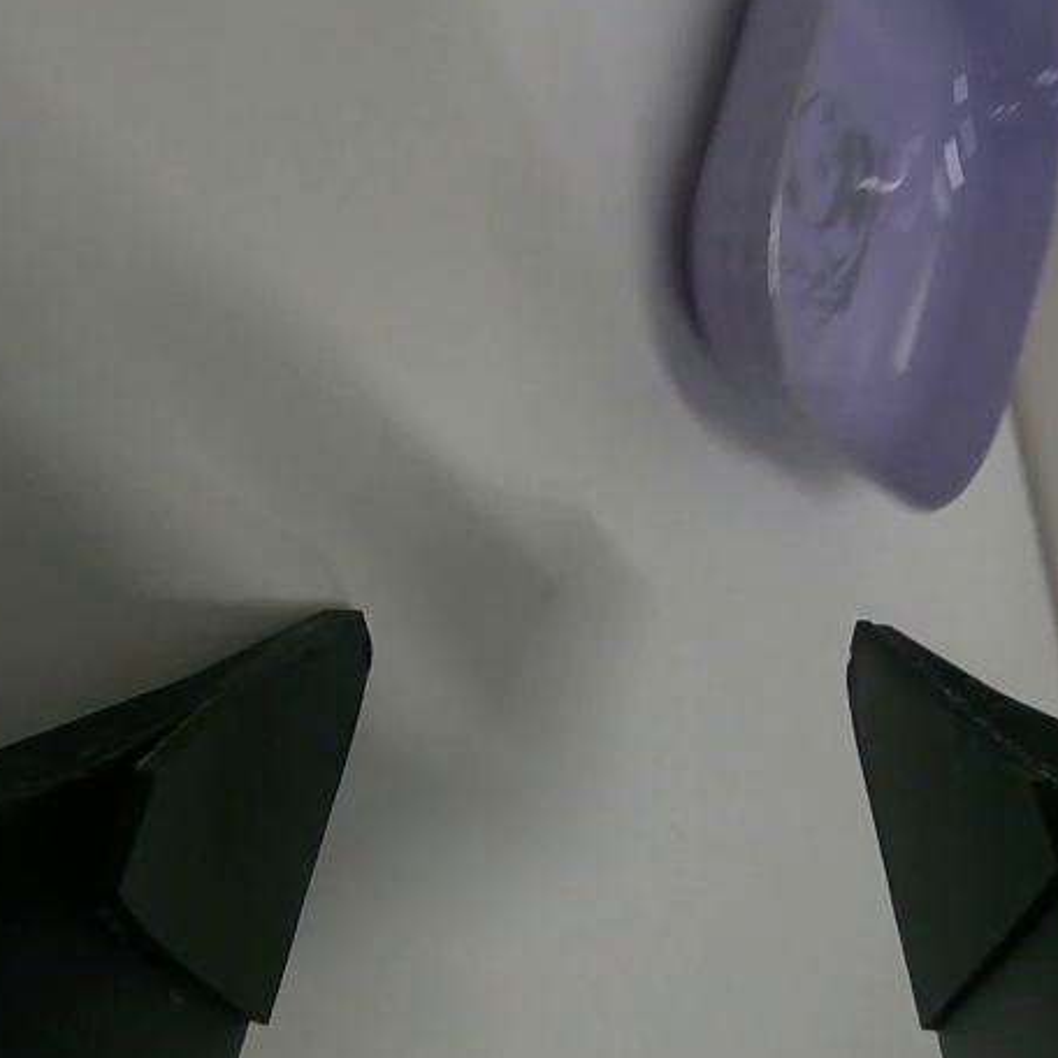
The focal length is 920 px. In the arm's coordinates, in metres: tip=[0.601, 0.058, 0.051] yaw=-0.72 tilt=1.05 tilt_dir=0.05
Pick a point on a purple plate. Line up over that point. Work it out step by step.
Purple plate: at (878, 179)
Going straight down, the gripper lands at: (462, 599)
Gap right in the image ≈ 0.146 m
Gap up in the image ≈ 0.090 m
Image right, in the arm's axes = (cos(yaw), sin(yaw)) = (cos(-0.72), sin(-0.72)) = (0.752, -0.659)
Image up, in the arm's axes = (-sin(yaw), cos(yaw)) = (0.659, 0.752)
Move = gap right × image right + gap up × image up = 0.146 × (0.752, -0.659) + 0.090 × (0.659, 0.752) = (0.169, -0.029) m
Target = tip + move = (0.601, 0.058) + (0.169, -0.029) = (0.770, 0.029) m
Distance to move = √(0.169² + (-0.029)²) = 0.171 m
Lined up to begin with (within 0.02 m)? 0.171 ≥ 0.02, so no
